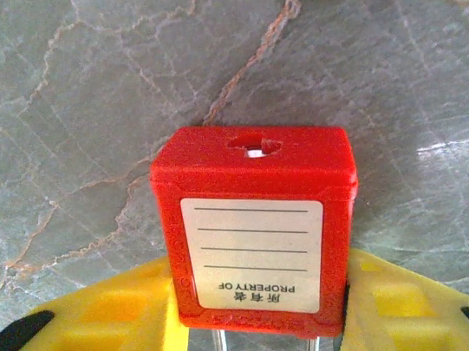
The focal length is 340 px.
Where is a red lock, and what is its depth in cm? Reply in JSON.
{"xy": [256, 199], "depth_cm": 6.4}
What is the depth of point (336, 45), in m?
0.069
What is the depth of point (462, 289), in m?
0.092
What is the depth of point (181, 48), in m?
0.074
